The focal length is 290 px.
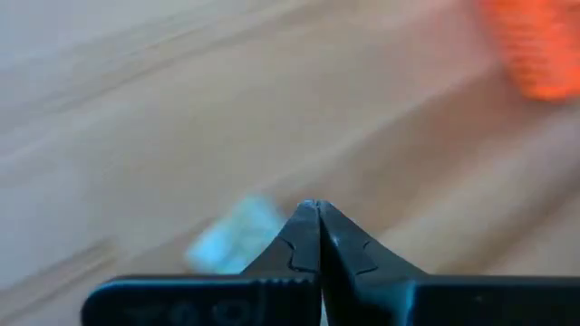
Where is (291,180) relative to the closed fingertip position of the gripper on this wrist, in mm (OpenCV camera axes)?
(-10, -13, 19)

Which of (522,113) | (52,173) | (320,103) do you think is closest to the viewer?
(52,173)

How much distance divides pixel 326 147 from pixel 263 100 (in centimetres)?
3.6

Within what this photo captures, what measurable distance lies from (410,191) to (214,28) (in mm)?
119

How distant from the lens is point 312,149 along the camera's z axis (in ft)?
0.438

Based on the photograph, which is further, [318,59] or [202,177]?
[318,59]

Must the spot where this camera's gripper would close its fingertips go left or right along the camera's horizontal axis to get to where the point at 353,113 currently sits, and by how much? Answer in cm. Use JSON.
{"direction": "right", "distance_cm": 2.0}

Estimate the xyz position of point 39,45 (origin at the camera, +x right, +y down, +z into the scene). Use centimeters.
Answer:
(-10.1, -4.8, 11.6)

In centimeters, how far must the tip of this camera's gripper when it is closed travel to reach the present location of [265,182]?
3.0

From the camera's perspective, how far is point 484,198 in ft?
0.487

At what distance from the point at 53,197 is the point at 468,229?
0.590ft

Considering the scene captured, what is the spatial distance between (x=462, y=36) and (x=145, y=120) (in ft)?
0.566

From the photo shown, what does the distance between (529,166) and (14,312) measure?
0.237 m

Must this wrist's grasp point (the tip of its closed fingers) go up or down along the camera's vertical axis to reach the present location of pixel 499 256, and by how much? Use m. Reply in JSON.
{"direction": "down", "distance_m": 0.026}

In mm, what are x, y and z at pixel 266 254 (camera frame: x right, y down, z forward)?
(-6, 20, 67)

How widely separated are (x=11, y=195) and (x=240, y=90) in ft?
0.307

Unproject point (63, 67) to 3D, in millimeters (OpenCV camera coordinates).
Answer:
(-91, -40, 116)

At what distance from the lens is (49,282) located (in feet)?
0.336

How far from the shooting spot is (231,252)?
0.118m

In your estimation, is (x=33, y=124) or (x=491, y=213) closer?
(x=33, y=124)

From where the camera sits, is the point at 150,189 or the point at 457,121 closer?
the point at 150,189

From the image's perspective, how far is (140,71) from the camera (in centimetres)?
12.3

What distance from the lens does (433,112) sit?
0.496 ft

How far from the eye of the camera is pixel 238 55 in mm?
134

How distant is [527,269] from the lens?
0.146 meters

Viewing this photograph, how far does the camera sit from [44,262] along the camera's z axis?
4.06 inches

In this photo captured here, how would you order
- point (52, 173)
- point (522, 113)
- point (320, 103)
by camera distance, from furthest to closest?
point (522, 113)
point (320, 103)
point (52, 173)
